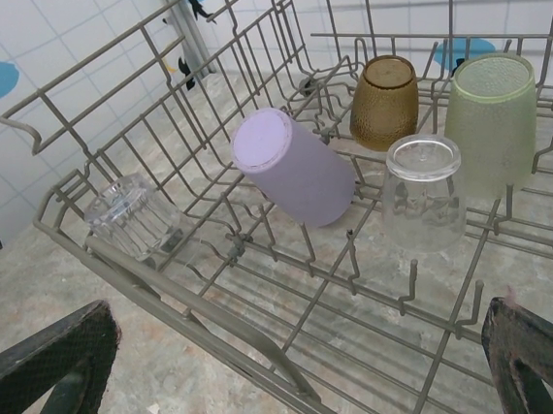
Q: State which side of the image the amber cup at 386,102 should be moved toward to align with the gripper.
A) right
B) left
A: B
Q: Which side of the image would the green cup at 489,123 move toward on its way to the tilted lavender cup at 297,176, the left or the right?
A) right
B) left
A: B
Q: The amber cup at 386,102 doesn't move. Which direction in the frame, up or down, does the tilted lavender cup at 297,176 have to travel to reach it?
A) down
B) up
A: B
